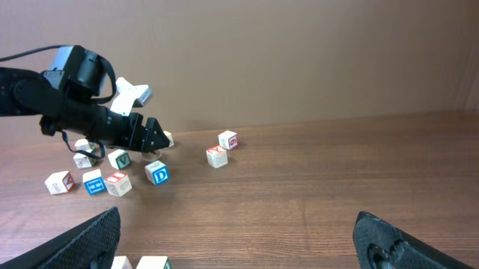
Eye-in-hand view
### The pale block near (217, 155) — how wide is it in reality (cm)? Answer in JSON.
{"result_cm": 3.7}

